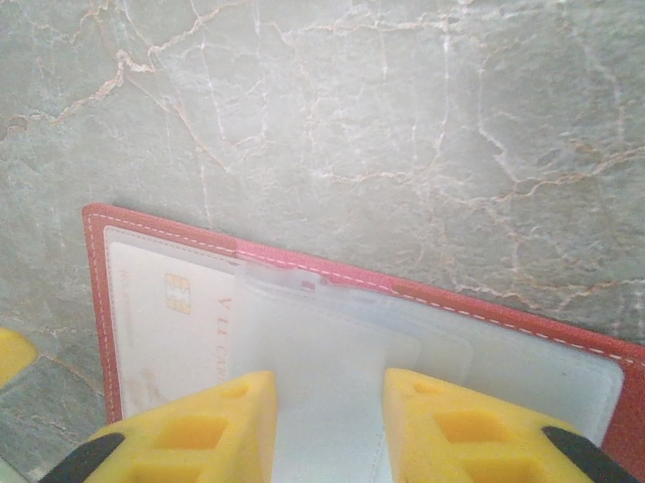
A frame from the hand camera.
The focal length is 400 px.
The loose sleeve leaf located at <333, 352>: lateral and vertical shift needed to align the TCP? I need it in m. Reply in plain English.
Jog 0.001 m right and 0.007 m up.
